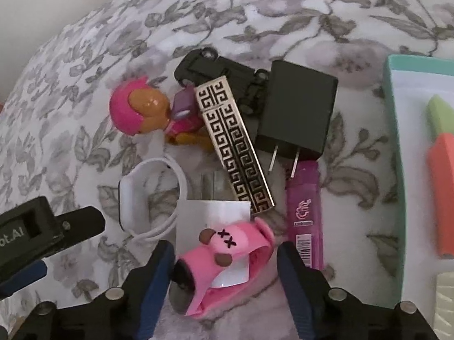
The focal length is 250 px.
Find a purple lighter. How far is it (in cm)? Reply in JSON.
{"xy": [304, 219], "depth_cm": 12.6}
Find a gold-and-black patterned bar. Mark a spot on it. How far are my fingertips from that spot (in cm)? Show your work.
Where the fingertips would meet: at (225, 249), depth ≈ 12.9 cm
Gold-and-black patterned bar: at (235, 146), depth ≈ 13.3 cm
Forward = object depth - fingertip depth = 13.3 - 12.9 = 0.4 cm
Right of the fingertips ≈ 0.5 cm
Down from the fingertips ≈ -5.5 cm
Total distance = sqrt(forward^2 + right^2 + down^2) = sqrt(0.4^2 + 0.5^2 + (-5.5)^2) = 5.5 cm
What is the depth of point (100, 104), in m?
0.242
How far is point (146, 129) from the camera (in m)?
0.149
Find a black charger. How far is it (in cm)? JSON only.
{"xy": [295, 113], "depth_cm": 12.6}
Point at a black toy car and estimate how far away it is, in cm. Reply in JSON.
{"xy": [214, 68], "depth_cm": 15.9}
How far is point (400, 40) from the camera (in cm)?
14.3
